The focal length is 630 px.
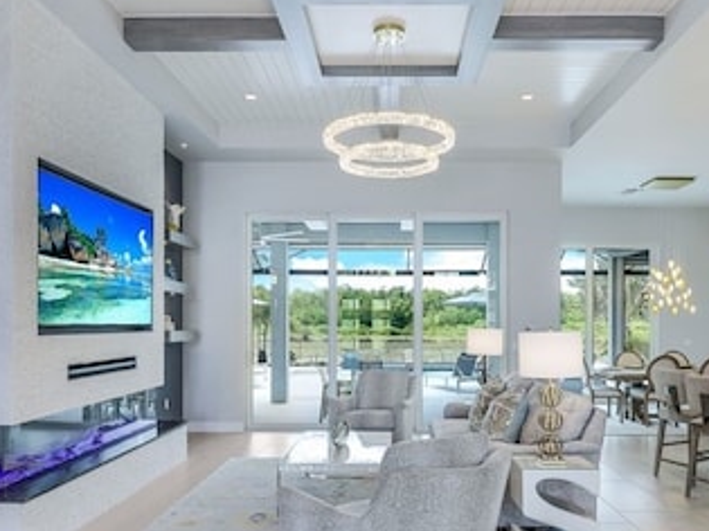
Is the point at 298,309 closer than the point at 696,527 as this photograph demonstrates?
No

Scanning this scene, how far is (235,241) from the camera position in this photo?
26.2ft

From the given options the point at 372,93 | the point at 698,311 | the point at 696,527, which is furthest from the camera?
the point at 698,311

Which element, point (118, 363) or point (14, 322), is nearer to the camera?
point (14, 322)

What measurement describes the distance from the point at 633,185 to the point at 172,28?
6.50 meters

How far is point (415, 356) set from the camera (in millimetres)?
7913

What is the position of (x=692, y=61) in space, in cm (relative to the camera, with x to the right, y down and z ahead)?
(246, -146, 462)

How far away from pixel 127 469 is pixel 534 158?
555 cm

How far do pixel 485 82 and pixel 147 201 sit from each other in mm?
3222

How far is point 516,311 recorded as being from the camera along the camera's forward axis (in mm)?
7568

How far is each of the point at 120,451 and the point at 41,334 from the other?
1336 millimetres

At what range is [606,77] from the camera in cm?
566

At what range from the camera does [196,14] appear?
16.0 feet

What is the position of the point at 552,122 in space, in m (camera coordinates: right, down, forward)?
(2.18, -1.53, 6.99)

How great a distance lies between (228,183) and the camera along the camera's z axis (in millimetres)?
8078

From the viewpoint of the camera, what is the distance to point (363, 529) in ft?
7.96

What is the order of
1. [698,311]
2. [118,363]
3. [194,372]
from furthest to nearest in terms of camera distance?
1. [698,311]
2. [194,372]
3. [118,363]

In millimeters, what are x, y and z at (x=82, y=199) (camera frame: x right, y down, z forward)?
(-1878, -436, 4567)

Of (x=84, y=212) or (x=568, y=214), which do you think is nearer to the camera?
(x=84, y=212)

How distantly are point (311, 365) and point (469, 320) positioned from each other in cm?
210

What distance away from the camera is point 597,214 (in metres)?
10.4

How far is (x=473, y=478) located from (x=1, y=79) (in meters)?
3.47

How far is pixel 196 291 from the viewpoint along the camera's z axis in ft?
26.1
